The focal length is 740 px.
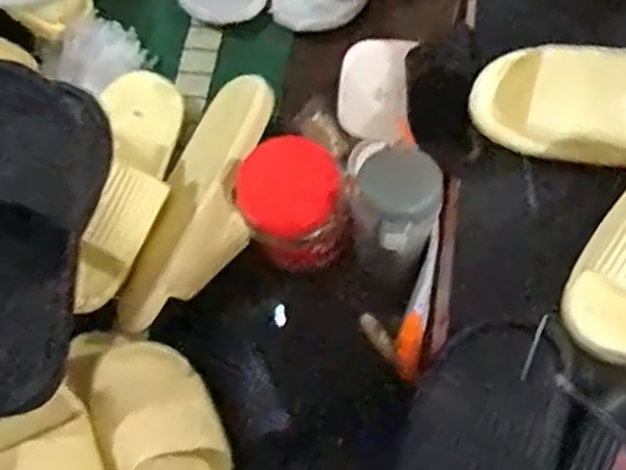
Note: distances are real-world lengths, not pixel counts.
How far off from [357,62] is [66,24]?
331 mm

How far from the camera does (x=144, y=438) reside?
62.5 centimetres

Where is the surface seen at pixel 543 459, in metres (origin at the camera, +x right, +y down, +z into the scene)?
(0.165, 0.160, 0.517)

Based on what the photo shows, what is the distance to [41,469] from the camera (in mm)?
598

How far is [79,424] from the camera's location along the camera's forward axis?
626 mm

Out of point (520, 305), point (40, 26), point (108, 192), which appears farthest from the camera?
point (40, 26)

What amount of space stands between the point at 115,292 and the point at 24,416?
0.431ft

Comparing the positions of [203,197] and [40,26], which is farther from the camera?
[40,26]

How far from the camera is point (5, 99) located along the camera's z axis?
2.089 feet

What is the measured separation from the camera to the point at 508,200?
0.604 meters

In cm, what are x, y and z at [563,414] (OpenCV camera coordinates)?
(18.3, 13.1, 52.7)

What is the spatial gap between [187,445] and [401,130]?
1.160 ft

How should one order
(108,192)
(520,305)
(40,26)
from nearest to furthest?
(520,305)
(108,192)
(40,26)

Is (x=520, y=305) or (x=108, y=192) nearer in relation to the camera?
(x=520, y=305)

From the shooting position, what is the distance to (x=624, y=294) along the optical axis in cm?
56.4

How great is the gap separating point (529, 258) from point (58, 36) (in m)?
0.567

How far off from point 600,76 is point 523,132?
0.259ft

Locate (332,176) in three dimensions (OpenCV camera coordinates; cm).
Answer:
(1.9, -5.0, 63.0)

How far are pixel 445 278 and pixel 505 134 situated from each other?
0.130 meters

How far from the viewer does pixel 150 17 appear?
85.2cm

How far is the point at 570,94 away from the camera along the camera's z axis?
59.3 cm

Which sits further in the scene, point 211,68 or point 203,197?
point 211,68

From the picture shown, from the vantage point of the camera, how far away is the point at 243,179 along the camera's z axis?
0.633 metres
